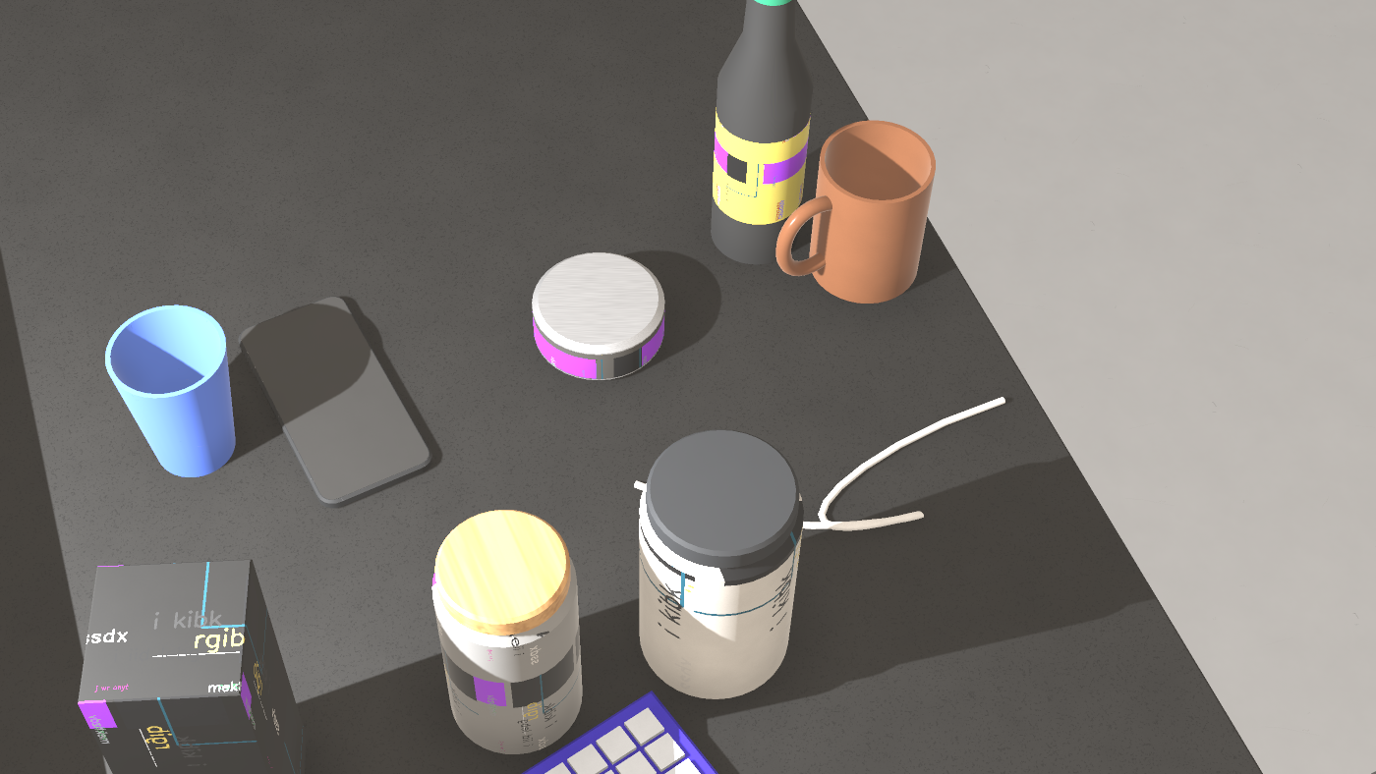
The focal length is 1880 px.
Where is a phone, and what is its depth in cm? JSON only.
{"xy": [334, 402], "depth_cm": 118.2}
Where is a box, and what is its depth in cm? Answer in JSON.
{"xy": [188, 673], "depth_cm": 86.2}
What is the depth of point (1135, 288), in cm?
226.8
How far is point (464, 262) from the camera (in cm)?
126.5
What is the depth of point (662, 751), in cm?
103.1
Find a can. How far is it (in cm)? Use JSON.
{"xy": [599, 315], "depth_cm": 119.4}
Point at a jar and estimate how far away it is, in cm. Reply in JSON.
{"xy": [717, 563], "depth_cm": 95.6}
